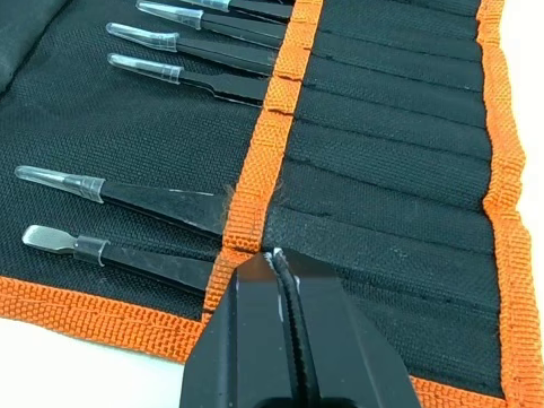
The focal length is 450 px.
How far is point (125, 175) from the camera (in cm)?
11.5
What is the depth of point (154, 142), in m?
0.120
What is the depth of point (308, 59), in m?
0.135
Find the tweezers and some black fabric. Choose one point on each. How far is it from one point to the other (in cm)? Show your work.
Tweezers: at (257, 61), depth ≈ 13.2 cm
Black fabric: at (385, 178), depth ≈ 11.4 cm
Difference in the image plane ≈ 4.9 cm
Depth difference = 13.2 - 11.4 = 1.8 cm
Straight-line distance = sqrt(difference in the image plane^2 + depth difference^2) = sqrt(4.9^2 + 1.8^2) = 5.2 cm
